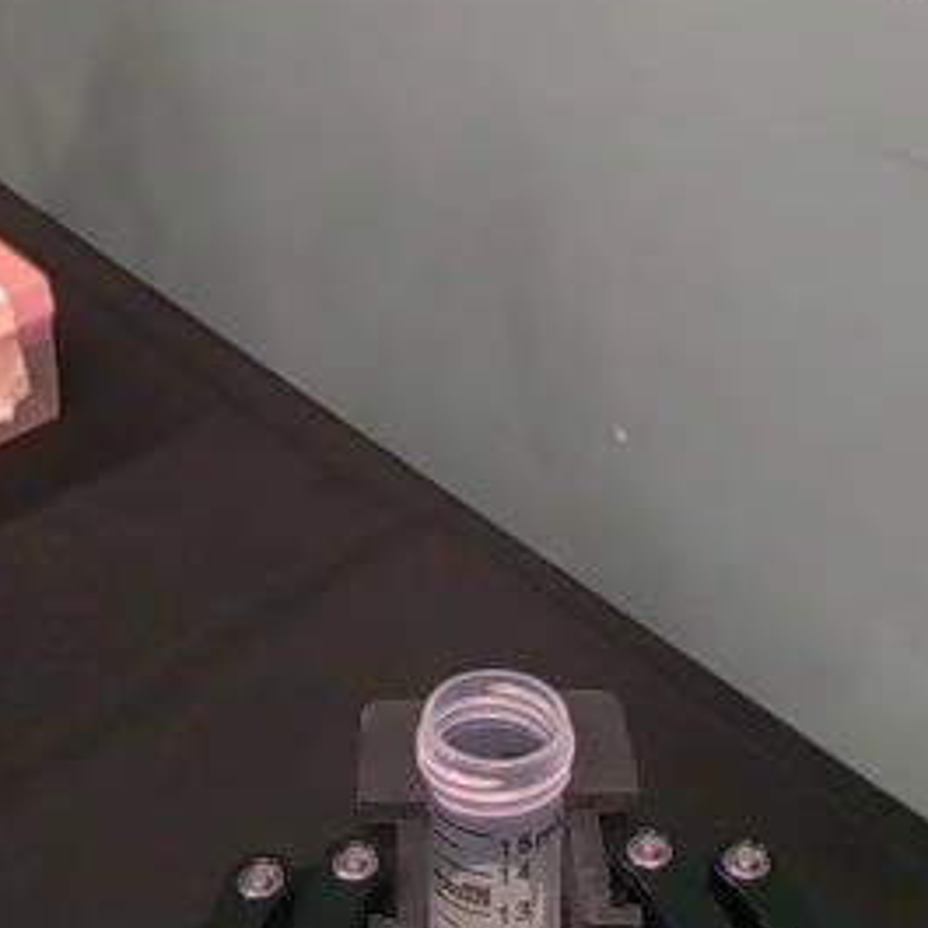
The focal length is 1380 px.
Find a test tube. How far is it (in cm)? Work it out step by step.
Pixel: (492, 789)
Opposite edges: (432, 845), (558, 845)
Span in pixels = 558 − 432 = 126 px
Real span ≈ 1.3 cm
Distance = focal length × real span / span in pixels = 1380 × 1.3 / 126 = 14.2 cm
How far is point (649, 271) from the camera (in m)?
0.817
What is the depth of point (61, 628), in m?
0.388
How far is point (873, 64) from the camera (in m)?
0.662
